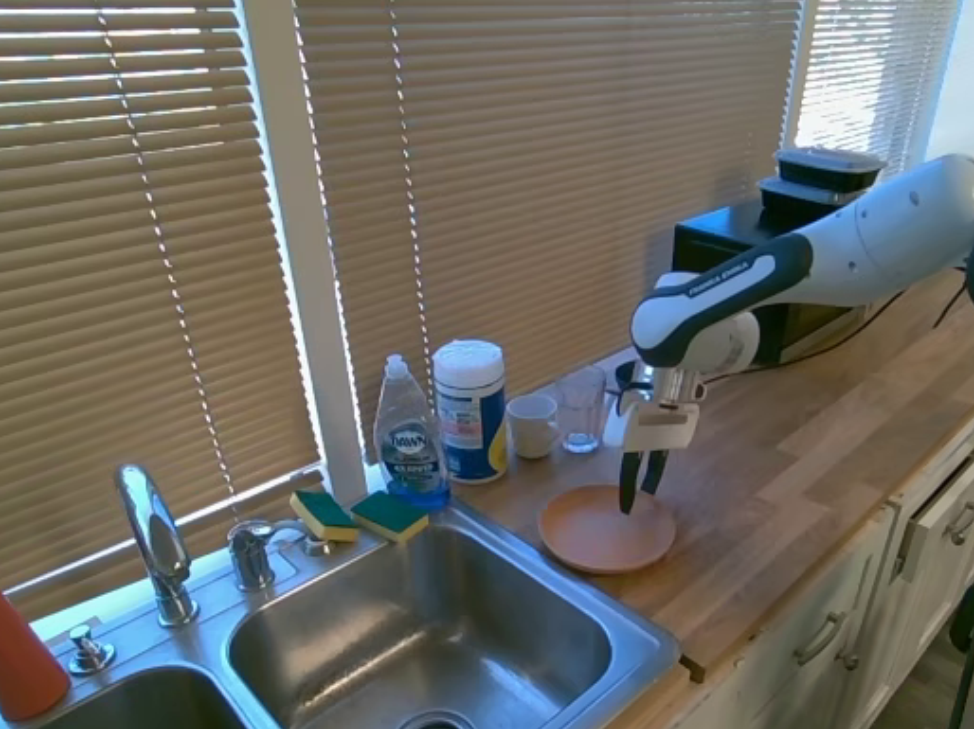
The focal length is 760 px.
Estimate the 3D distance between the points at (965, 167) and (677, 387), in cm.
44.2
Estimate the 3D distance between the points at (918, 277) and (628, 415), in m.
0.387
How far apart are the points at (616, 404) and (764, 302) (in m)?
0.255
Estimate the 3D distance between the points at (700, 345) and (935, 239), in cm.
28.2
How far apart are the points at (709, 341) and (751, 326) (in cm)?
7.8
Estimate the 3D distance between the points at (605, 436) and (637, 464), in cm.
7.7
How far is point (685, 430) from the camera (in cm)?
114.9
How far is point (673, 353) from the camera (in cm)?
92.5
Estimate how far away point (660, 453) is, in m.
1.133
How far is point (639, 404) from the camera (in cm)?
103.4
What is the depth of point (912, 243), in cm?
74.7
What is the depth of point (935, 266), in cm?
76.3
